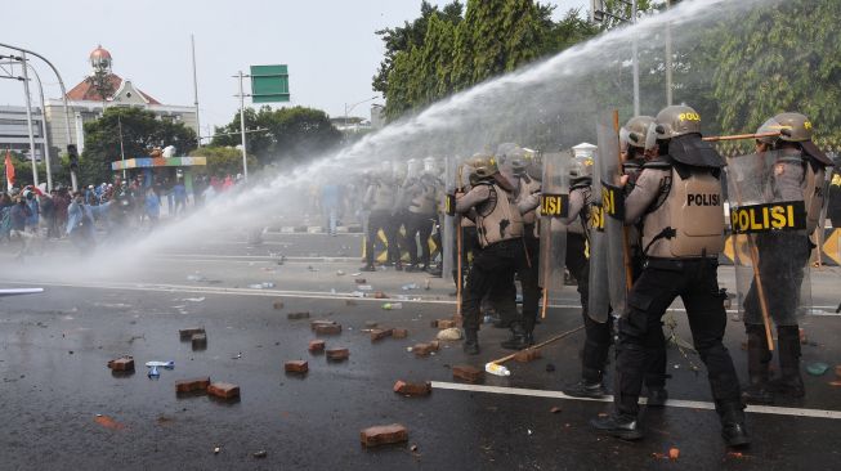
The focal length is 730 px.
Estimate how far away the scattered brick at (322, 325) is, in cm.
798.2
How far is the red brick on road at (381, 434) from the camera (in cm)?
450.8
